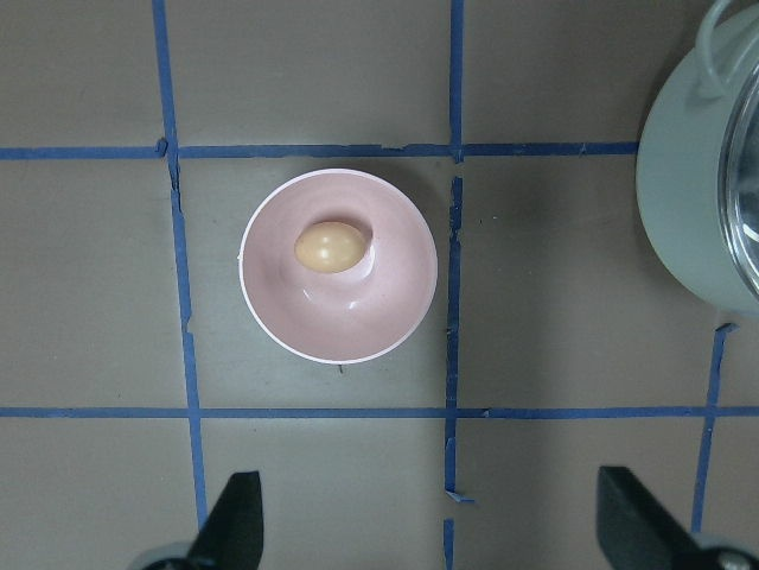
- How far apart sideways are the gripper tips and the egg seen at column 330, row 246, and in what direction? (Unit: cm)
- 5.7 centimetres left.
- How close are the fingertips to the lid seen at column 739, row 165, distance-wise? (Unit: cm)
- 30.9 centimetres.
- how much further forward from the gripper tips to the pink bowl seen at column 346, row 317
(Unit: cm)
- 31.2 centimetres.
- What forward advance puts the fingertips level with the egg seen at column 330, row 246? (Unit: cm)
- 28.7 centimetres.
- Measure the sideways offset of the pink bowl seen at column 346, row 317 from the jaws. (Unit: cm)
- 4.6 centimetres left.
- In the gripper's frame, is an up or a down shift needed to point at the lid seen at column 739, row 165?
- Up.
